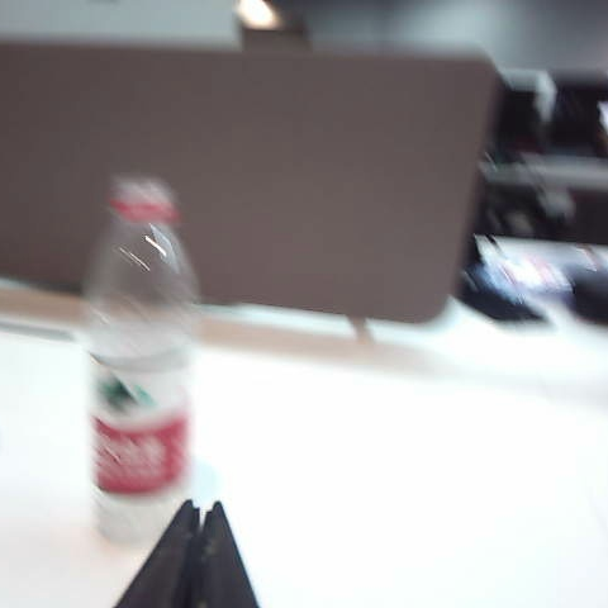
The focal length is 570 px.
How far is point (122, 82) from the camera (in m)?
0.681
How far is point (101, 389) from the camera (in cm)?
32.8
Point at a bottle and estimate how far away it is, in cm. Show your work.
Pixel: (141, 290)
Edge pixels: (93, 359), (189, 359)
Apparent size = 189 - 93 = 96 px
Actual size ≈ 5.4 cm
Depth = focal length × actual size / apparent size = 570 × 5.4 / 96 = 32.1 cm
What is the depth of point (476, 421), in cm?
53.2
